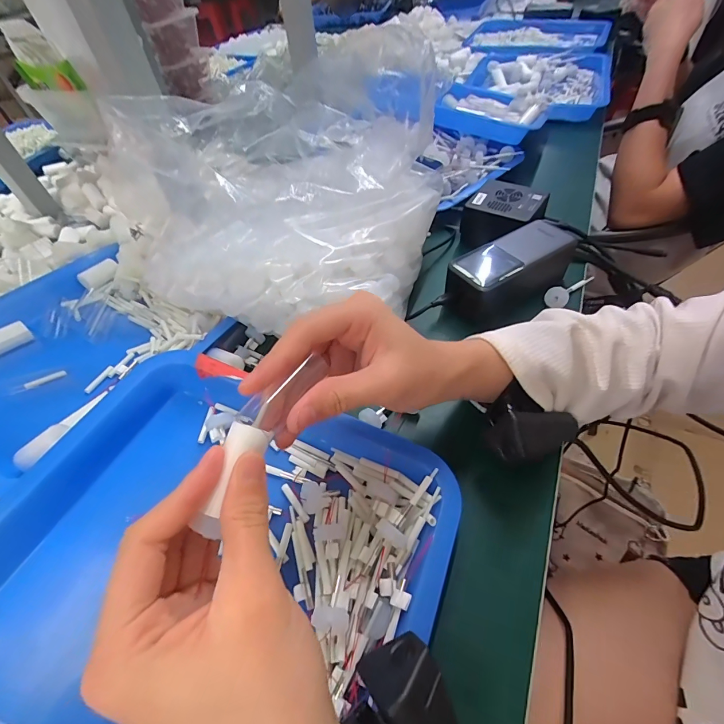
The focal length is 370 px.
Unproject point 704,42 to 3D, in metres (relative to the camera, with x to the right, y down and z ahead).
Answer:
(0.925, -0.863, 1.003)

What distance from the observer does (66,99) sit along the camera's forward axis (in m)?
0.57

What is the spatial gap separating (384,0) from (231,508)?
1953 millimetres

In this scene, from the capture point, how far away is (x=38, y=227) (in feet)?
1.79

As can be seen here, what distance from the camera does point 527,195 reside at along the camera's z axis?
1.398 ft

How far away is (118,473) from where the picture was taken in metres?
0.27

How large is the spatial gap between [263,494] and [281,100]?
1.429 ft

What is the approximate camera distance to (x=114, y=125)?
1.026 feet

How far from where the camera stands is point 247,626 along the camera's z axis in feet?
0.41

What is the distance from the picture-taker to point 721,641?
0.27 metres

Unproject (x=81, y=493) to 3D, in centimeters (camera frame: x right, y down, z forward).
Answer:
(-19.7, 9.2, 25.7)

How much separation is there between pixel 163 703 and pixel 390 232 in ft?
1.12

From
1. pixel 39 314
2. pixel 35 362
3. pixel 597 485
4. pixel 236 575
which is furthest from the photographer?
pixel 597 485

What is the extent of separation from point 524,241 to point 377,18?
1.49m

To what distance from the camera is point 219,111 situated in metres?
0.37

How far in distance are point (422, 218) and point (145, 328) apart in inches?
12.02

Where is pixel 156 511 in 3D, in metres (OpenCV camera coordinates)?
(-0.079, 0.057, 0.141)

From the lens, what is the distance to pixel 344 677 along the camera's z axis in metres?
0.20

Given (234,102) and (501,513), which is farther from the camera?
(234,102)

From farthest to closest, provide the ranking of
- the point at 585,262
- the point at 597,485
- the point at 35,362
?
1. the point at 597,485
2. the point at 585,262
3. the point at 35,362

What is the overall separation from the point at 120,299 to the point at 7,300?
0.317 ft

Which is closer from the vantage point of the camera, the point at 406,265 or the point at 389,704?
the point at 389,704
